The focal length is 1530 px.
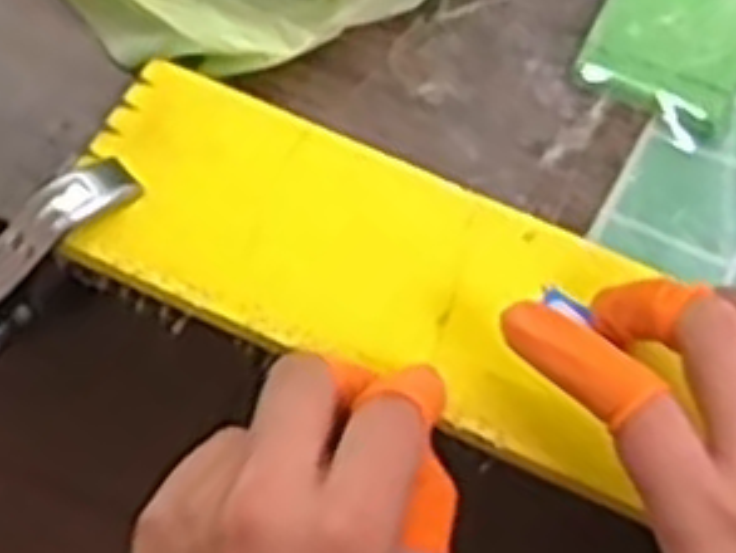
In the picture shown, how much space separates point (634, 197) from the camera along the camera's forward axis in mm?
539

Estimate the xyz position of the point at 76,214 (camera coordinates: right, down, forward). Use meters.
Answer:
(-0.100, -0.021, 0.529)

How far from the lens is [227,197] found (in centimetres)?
53.3

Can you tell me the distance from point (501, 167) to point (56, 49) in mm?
173

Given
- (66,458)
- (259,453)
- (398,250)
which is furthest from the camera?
(66,458)

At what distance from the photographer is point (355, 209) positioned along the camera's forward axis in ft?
1.744

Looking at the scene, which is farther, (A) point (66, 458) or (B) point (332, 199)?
(A) point (66, 458)

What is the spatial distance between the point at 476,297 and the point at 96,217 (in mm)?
133

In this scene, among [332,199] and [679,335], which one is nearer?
[679,335]

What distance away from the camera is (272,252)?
52.4 cm

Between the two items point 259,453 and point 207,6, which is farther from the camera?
point 207,6

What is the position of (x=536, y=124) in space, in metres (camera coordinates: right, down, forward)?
(0.061, -0.055, 0.556)

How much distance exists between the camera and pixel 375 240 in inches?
20.77

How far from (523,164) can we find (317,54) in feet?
0.291

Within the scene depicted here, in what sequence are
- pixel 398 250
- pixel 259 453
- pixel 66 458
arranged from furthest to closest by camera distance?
pixel 66 458 > pixel 398 250 > pixel 259 453

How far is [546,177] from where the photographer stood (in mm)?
547

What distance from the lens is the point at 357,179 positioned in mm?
536

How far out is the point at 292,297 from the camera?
1.691 ft

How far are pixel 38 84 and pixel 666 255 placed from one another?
238mm

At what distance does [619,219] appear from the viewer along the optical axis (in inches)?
21.15

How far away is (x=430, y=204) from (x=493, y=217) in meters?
0.023

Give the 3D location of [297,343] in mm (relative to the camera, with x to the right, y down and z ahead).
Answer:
(-23, 22, 509)

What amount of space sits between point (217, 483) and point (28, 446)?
0.780 meters
